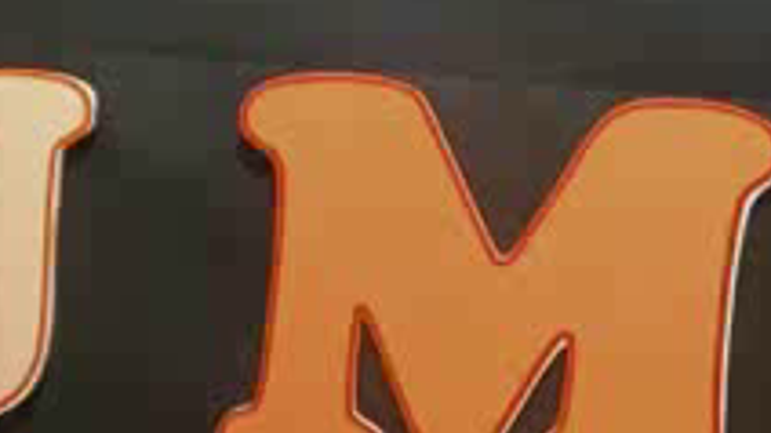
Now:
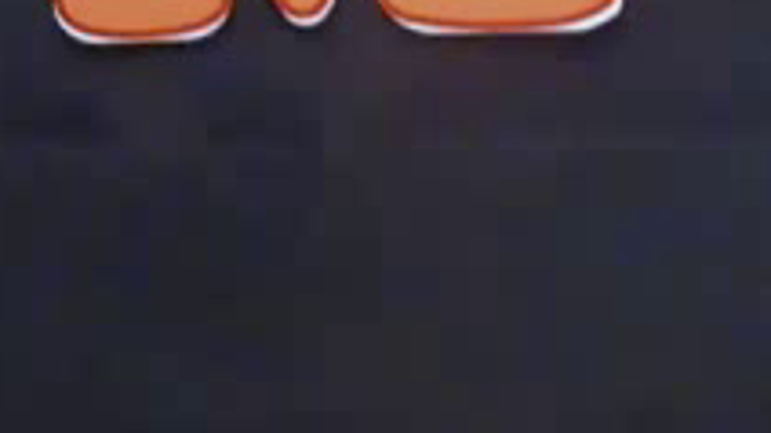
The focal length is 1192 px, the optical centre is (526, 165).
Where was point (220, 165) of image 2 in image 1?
out of view
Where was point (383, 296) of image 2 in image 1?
out of view
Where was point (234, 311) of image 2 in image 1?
out of view
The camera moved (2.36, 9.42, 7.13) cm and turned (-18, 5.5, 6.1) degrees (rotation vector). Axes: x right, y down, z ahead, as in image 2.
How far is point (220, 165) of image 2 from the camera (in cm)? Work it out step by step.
Match in image 1: out of view, so can't triangulate
Estimated depth ≈ 74.0 cm
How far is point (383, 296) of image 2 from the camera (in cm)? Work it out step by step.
Match in image 1: out of view, so can't triangulate
Estimated depth ≈ 76.6 cm
